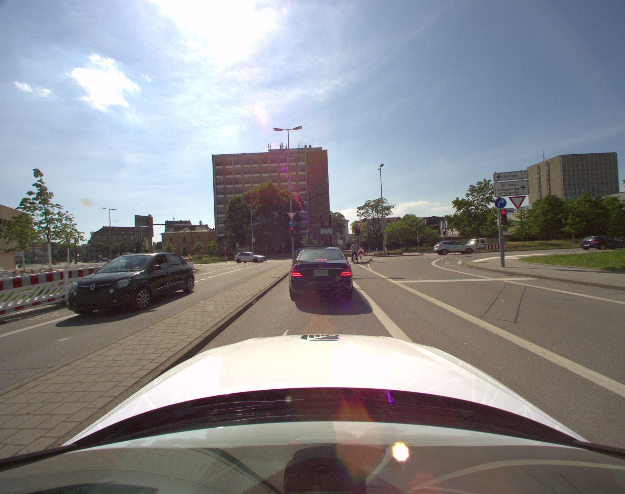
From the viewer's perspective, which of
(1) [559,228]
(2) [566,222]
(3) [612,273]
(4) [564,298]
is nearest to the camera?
(4) [564,298]

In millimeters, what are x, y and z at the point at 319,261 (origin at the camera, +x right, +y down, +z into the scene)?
(77, 410, 6203)

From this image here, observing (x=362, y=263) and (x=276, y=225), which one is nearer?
(x=362, y=263)

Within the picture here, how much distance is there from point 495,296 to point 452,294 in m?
1.11

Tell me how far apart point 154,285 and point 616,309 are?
453 inches

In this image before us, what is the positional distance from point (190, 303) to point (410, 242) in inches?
2082

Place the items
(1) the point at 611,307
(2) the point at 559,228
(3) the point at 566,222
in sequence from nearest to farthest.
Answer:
(1) the point at 611,307 < (3) the point at 566,222 < (2) the point at 559,228

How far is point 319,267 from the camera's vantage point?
6.15 metres

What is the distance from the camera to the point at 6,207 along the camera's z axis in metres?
25.5

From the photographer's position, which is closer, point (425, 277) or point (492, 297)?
point (492, 297)

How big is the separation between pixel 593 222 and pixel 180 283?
84179 mm

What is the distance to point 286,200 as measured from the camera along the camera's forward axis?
5993 centimetres

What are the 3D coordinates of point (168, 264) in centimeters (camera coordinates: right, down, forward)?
(-525, 64, 827)

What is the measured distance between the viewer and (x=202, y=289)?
9.26m

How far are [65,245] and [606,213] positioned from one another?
102 m

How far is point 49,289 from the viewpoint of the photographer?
455 inches

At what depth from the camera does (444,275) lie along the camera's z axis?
11.4 m

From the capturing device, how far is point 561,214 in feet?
166

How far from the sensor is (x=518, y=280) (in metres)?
9.30

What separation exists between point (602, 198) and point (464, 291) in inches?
3783

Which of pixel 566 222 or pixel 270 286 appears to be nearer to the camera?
pixel 270 286

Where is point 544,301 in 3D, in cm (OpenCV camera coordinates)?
(584, 140, 600)

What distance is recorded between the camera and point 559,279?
8991 mm
